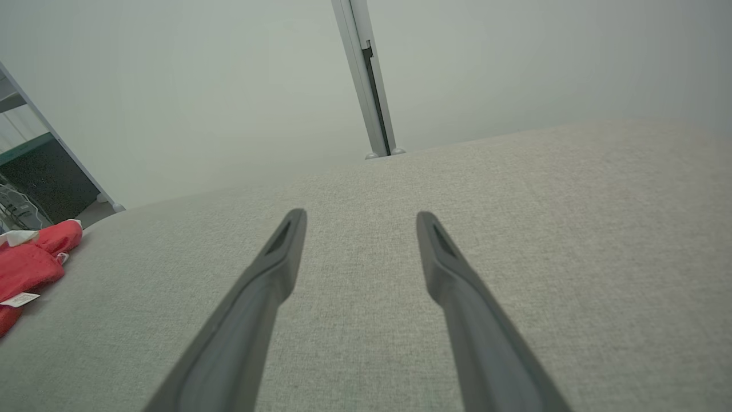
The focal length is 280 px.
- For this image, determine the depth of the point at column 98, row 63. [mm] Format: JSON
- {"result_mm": 706}
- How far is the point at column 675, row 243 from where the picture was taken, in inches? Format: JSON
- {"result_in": 7.5}
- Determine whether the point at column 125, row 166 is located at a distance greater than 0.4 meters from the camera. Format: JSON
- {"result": true}
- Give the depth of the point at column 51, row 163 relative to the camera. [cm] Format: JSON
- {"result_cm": 155.0}
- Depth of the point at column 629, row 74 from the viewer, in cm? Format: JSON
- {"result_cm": 54.9}
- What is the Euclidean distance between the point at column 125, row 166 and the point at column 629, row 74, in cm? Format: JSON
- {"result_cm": 138.5}
